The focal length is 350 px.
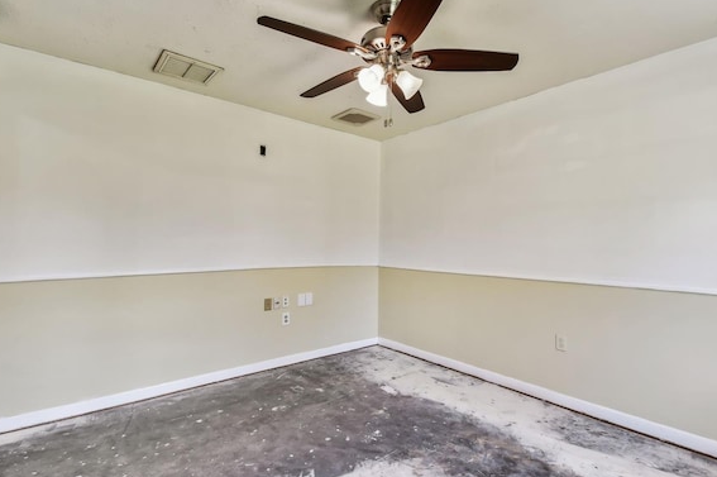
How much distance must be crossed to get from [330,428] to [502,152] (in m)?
2.70

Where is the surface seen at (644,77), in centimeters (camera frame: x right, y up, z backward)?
(197, 110, -241)

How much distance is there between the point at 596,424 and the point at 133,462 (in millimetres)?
3002

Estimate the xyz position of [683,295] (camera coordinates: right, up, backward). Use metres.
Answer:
(2.09, -0.37, -2.22)

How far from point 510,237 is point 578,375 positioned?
120 centimetres

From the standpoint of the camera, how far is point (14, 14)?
81.9 inches

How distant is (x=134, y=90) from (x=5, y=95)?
75 centimetres

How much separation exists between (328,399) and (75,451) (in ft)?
5.33

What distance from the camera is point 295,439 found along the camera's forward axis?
228cm

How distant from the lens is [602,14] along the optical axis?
6.38 feet

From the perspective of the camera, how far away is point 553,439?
2253 mm

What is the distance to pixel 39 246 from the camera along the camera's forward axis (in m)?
2.49

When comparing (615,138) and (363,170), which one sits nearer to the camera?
(615,138)

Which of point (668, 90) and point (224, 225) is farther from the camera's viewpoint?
point (224, 225)

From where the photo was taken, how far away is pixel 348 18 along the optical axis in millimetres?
2043

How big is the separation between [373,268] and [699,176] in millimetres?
3052

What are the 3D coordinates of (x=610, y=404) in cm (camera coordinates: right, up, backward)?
(181, -119, -248)

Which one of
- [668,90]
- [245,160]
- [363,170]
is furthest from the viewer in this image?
[363,170]

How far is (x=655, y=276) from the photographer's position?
2.34 metres

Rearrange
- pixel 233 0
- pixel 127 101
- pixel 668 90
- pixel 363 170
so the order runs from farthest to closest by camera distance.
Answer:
pixel 363 170 → pixel 127 101 → pixel 668 90 → pixel 233 0

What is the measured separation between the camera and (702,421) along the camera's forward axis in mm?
2127

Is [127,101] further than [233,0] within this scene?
Yes

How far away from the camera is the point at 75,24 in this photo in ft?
7.12
